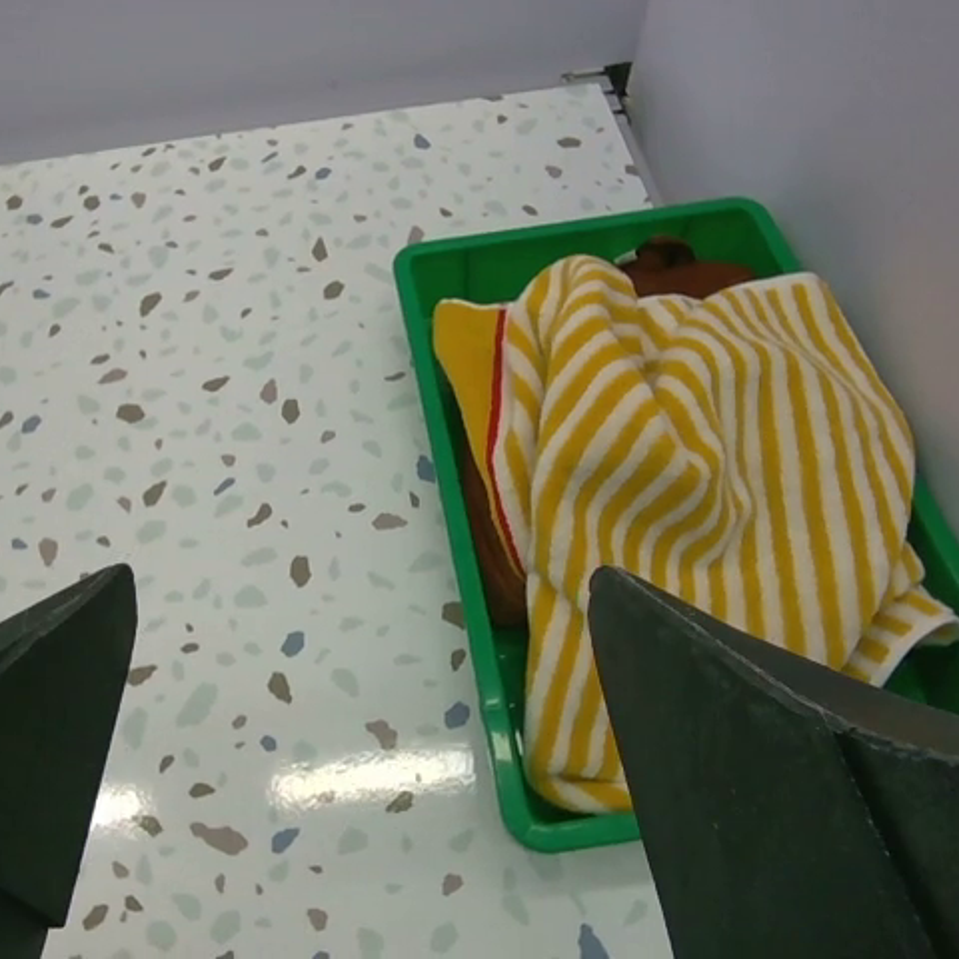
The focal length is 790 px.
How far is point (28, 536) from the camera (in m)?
0.500
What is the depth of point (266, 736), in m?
0.424
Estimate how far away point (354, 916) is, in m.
0.377
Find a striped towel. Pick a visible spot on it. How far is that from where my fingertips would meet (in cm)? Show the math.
Where the fingertips would meet: pixel (360, 586), depth ≈ 14.9 cm
Striped towel: pixel (712, 460), depth ≈ 34.2 cm
Forward = object depth − fingertip depth = 34.2 − 14.9 = 19.3 cm
Right of the fingertips ≈ 15.2 cm
Down from the fingertips ≈ -3.2 cm
Total distance = √(forward² + right² + down²) = √(19.3² + 15.2² + (-3.2)²) = 24.8 cm
